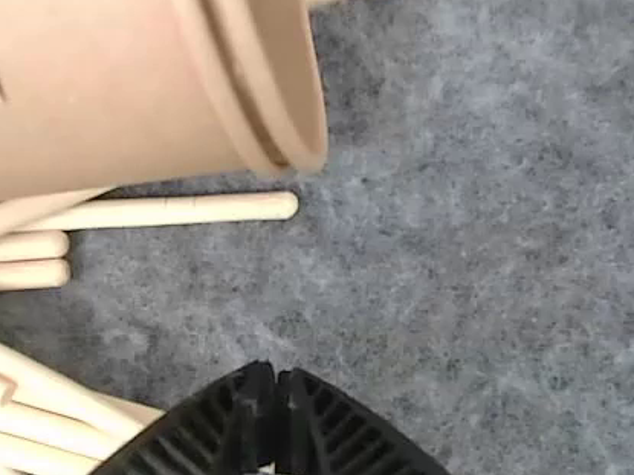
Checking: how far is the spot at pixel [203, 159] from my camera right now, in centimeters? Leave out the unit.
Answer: 9.7
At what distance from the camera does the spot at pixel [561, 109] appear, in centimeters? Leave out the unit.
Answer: 14.6
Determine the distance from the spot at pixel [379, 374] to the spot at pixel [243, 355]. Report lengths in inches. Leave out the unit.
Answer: 1.1
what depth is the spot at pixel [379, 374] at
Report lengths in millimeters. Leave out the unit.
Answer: 138
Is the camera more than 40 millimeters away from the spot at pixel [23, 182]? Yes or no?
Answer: Yes.
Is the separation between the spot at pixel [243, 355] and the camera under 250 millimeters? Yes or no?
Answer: Yes.
